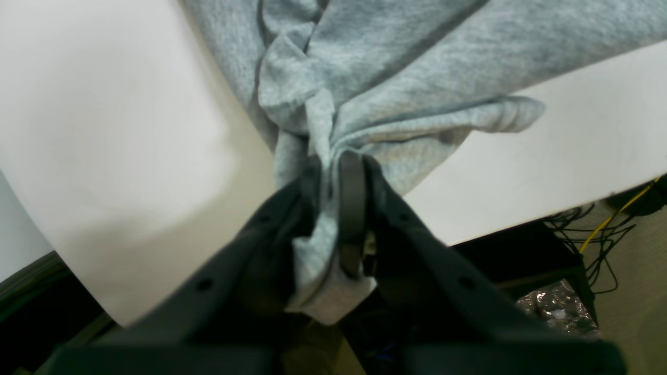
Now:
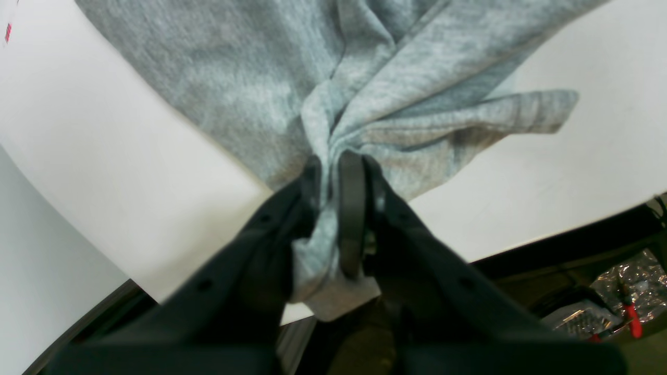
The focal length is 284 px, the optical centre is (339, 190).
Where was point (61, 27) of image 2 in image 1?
out of view
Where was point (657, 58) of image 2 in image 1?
[624, 84]
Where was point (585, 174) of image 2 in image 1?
[562, 170]
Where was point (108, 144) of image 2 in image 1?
[85, 78]
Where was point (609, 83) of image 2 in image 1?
[590, 97]
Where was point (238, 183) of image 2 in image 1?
[239, 143]
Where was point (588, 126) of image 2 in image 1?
[570, 130]
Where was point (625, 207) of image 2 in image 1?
[586, 201]
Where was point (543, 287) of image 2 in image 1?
hidden
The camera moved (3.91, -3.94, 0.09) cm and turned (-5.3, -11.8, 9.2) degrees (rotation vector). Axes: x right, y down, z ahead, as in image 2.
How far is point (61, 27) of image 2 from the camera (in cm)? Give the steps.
Match in image 1: out of view, so can't triangulate
Estimated depth ≈ 20.0 cm
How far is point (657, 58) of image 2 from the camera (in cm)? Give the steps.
Match in image 1: (624, 84)
Lens distortion: too large to triangulate
Estimated depth ≈ 9.8 cm
